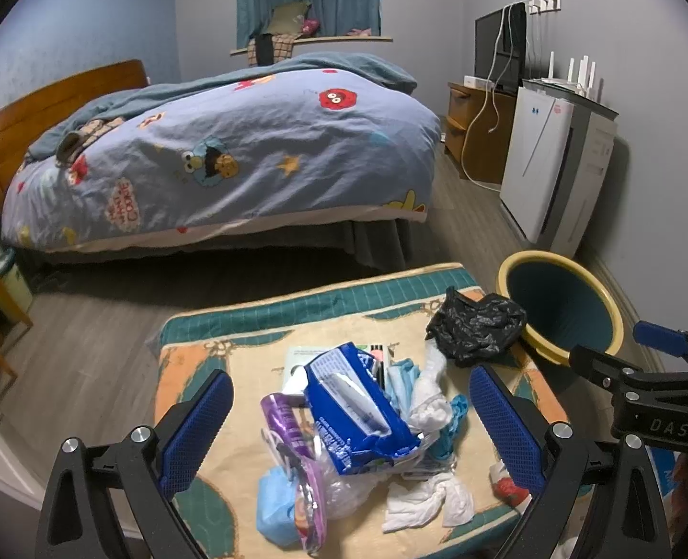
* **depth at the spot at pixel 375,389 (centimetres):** 26.3
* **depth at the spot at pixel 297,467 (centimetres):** 21.1
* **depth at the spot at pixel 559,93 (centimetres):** 57.7
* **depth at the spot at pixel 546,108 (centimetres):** 66.4
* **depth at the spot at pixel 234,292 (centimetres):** 80.8
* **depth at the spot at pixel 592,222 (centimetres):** 81.1
